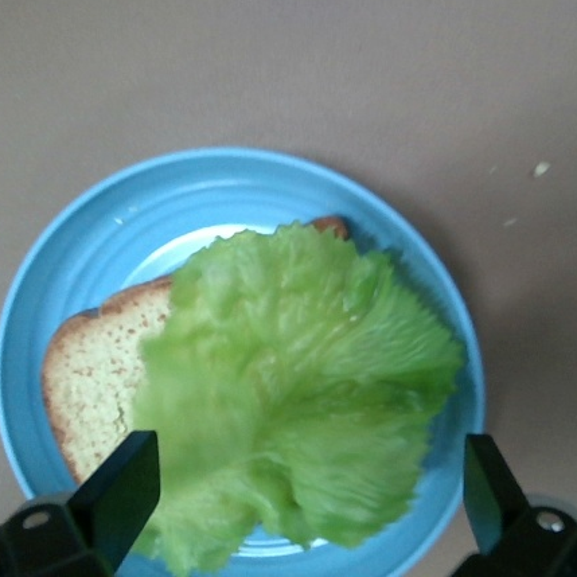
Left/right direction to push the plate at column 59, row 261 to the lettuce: right.
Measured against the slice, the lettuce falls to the right in the image.
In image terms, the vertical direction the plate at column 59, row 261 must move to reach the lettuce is down.
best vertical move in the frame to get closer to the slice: up
